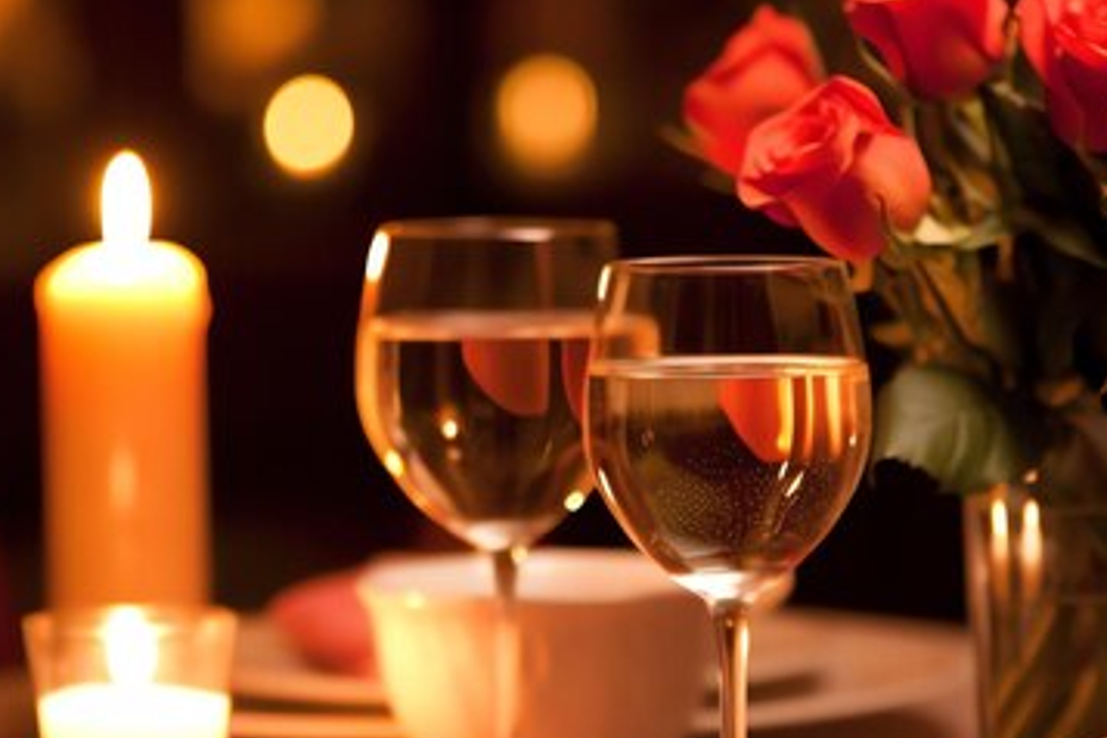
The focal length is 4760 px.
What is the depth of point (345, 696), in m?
1.773
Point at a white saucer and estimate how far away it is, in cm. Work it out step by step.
Pixel: (779, 677)
Opposite edges: (240, 696), (972, 658)
Span in the image = sqrt((972 - 240)**2 + (696 - 658)**2) = 733 px
True span ~ 28.8 cm
Depth = focal length * true span / span in the image = 4760 * 28.8 / 733 = 187.0 cm
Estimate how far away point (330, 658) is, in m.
1.825
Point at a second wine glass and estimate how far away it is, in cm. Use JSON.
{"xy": [724, 469], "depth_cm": 142.5}
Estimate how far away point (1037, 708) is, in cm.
162.5
